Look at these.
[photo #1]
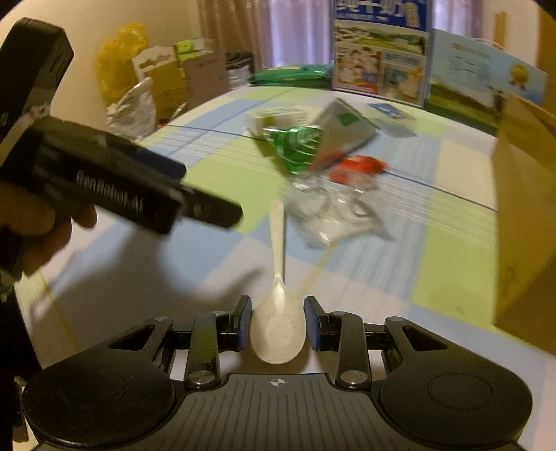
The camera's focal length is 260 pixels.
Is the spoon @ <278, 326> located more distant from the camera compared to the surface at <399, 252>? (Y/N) N.
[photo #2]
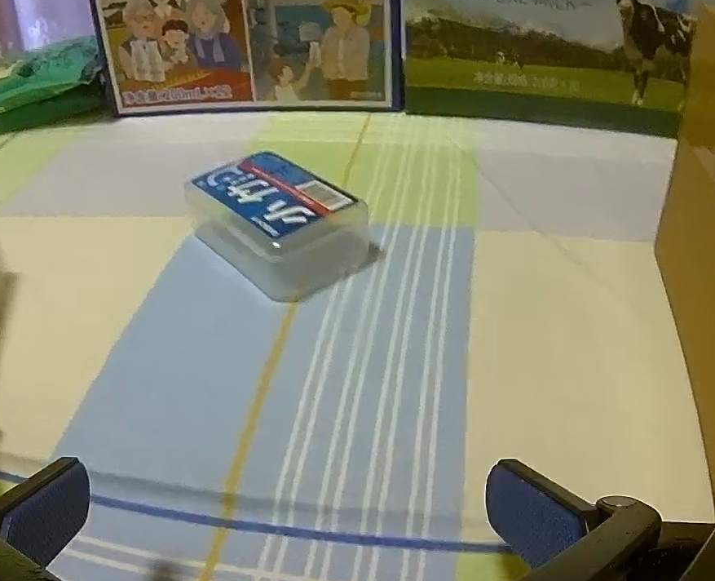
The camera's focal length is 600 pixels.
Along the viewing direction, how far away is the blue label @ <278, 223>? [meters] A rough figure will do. 0.26
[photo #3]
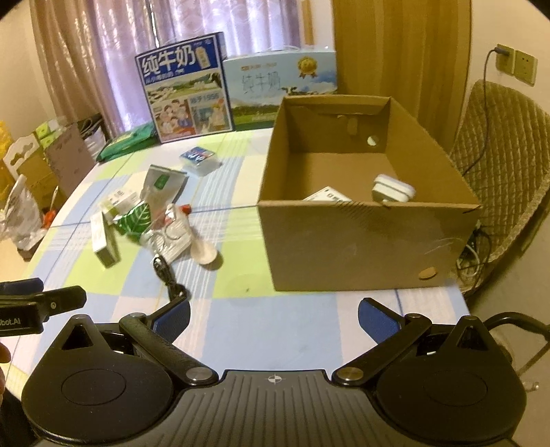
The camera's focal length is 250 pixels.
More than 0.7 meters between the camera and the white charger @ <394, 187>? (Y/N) N.
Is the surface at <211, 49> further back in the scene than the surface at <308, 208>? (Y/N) Y.
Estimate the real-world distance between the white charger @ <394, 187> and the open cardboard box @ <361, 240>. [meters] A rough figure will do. 0.14
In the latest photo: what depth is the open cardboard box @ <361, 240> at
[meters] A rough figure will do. 0.23
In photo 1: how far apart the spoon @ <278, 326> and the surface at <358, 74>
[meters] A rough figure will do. 0.58
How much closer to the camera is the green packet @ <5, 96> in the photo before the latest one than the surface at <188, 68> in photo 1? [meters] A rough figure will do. 0.54
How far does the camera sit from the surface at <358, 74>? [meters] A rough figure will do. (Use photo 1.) 0.48
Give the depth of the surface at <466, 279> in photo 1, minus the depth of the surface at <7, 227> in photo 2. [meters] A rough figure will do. -0.15
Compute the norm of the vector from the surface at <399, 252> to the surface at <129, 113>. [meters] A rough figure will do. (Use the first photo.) 1.21
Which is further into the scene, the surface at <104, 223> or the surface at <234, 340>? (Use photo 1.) surface at <104, 223>
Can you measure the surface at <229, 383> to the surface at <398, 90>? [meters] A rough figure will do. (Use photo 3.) 0.89
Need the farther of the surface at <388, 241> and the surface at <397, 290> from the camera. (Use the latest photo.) surface at <397, 290>
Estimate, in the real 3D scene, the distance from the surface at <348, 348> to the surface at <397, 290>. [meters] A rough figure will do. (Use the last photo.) 0.10
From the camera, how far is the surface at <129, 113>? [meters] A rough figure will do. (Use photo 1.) 0.93
